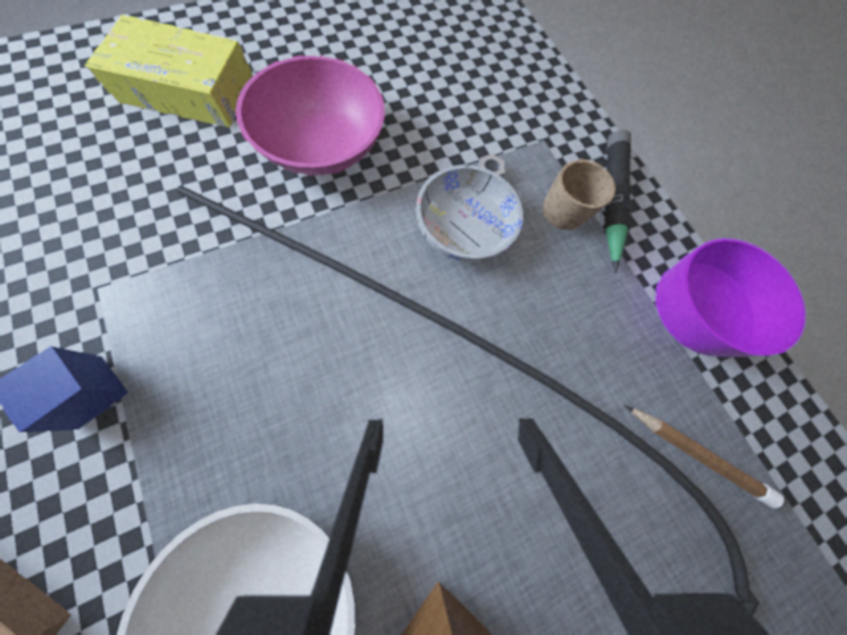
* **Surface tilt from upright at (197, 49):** 90 degrees
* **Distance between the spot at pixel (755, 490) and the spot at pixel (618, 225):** 18.5 cm
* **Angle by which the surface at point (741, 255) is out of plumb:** 8 degrees
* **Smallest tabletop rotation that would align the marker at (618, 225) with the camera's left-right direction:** 78 degrees
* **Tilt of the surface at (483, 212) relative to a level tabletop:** 0 degrees
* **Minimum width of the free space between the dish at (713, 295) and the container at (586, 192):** 6.4 cm
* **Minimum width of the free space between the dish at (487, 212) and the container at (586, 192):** 2.5 cm
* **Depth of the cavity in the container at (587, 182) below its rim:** 3.0 cm
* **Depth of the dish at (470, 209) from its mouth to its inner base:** 1.5 cm
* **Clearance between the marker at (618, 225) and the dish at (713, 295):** 3.4 cm
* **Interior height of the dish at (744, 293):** 2.6 cm
